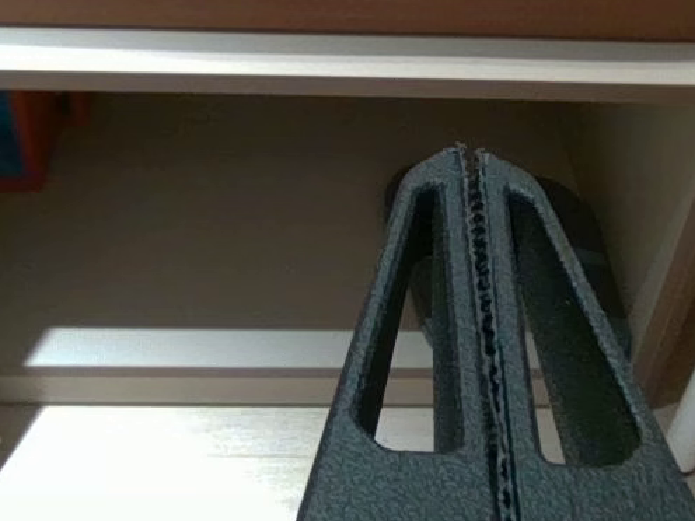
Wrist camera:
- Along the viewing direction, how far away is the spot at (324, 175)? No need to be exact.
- About 111 centimeters.
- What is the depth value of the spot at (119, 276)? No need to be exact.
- Approximately 100 centimeters.
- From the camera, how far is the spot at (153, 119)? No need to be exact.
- Roughly 118 centimeters.
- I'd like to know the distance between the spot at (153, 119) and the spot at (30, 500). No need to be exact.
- Close to 51 centimeters.
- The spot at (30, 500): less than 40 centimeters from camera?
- no
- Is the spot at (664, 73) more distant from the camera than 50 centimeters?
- yes
